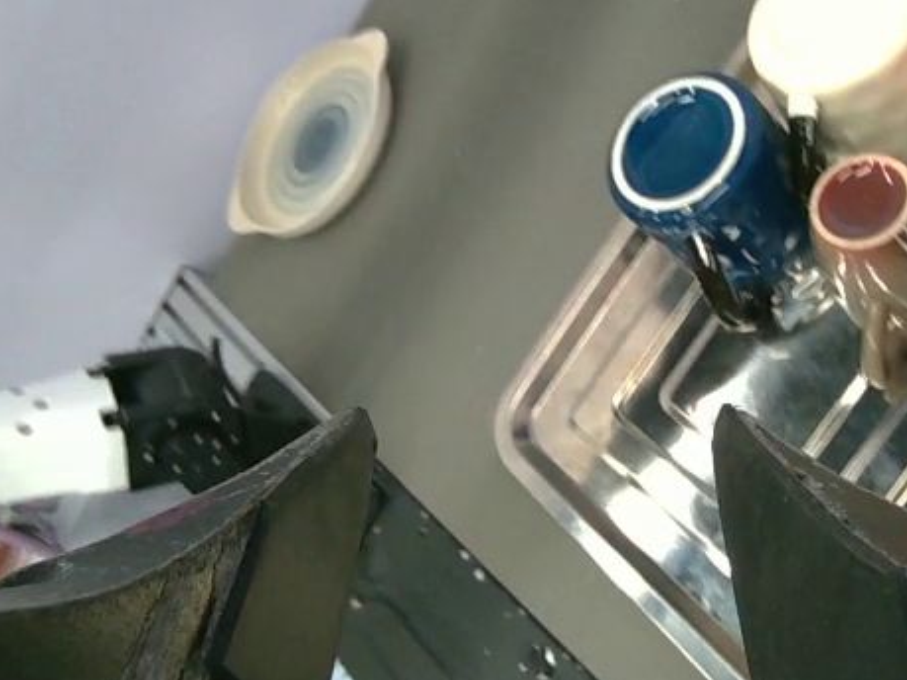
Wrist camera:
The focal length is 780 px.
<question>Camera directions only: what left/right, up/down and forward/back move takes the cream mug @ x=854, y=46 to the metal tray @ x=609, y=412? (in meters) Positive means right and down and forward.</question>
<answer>-0.098, +0.170, +0.119</answer>
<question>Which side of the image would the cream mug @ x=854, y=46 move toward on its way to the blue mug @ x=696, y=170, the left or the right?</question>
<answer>left</answer>
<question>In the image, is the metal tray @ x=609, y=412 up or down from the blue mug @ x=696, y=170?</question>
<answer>down</answer>
